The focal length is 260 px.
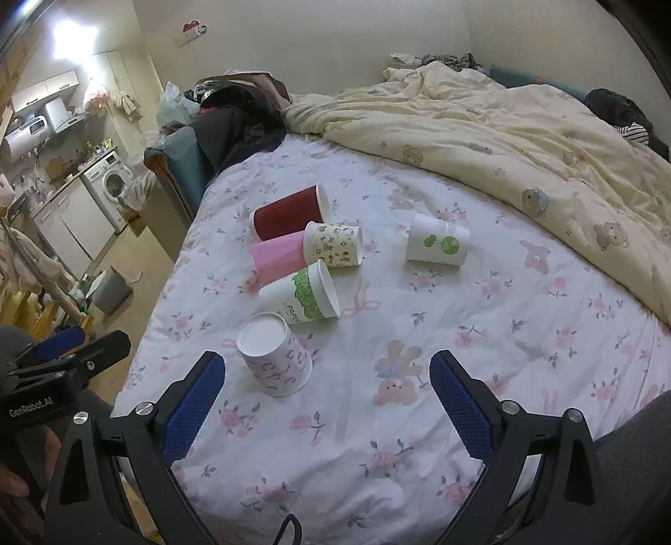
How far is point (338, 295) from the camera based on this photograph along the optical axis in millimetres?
344

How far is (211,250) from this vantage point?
0.458 meters

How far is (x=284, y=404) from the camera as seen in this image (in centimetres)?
24.7

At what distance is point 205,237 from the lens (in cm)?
48.6

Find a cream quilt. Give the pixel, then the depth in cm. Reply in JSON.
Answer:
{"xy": [528, 138], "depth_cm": 45.6}

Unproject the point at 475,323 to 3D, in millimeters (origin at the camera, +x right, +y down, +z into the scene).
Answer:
(164, 59, 272)

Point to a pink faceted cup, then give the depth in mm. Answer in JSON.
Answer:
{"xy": [277, 256], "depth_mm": 348}

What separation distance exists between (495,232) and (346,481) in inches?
15.14

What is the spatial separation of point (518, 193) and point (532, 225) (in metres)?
0.058

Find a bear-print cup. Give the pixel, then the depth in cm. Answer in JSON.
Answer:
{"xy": [335, 244], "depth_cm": 34.2}

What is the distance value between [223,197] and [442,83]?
0.995 meters

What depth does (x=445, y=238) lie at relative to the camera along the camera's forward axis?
31.5 cm

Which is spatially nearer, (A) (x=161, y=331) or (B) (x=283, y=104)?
(A) (x=161, y=331)

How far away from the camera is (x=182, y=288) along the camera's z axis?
0.389 metres

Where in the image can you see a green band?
[301,295]

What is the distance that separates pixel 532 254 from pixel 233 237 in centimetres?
52.4

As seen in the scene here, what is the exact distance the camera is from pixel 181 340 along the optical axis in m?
0.323

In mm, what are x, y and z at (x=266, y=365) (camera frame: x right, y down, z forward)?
(-65, 86, 228)

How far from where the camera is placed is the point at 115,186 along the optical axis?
195.8 cm

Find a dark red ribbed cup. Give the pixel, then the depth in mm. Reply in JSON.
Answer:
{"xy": [289, 214], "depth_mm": 401}

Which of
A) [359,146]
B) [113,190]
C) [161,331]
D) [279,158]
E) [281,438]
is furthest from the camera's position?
[113,190]

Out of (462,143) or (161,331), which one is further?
(462,143)
